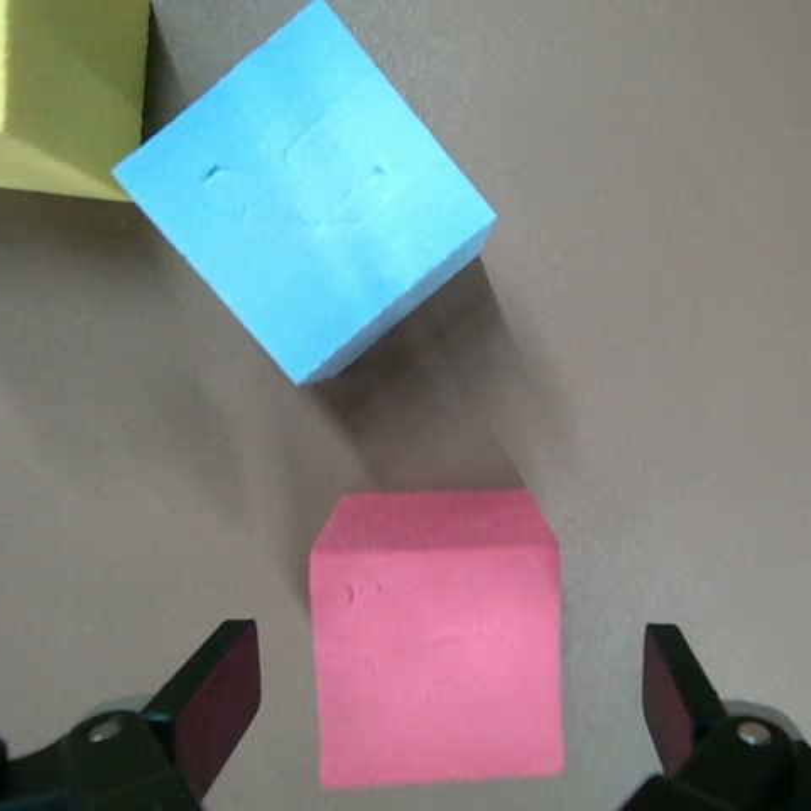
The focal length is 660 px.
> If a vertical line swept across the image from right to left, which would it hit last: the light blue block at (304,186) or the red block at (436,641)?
the light blue block
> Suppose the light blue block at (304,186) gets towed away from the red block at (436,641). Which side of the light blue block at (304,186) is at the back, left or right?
right
